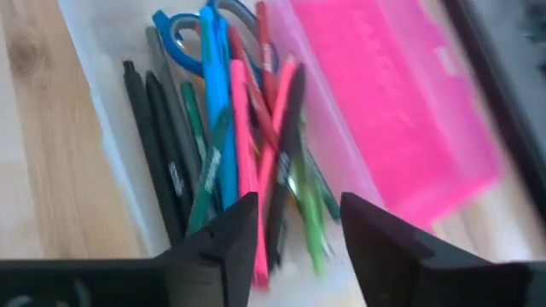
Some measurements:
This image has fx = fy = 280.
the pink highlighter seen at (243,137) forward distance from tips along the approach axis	0.06 metres
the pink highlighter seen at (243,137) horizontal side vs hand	Left
